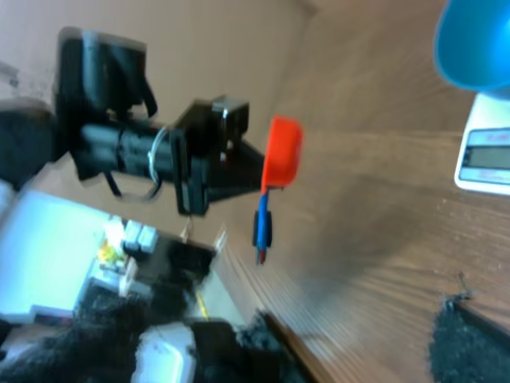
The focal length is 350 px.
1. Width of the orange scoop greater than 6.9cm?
no
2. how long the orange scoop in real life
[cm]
6.1
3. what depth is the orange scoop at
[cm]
29.9
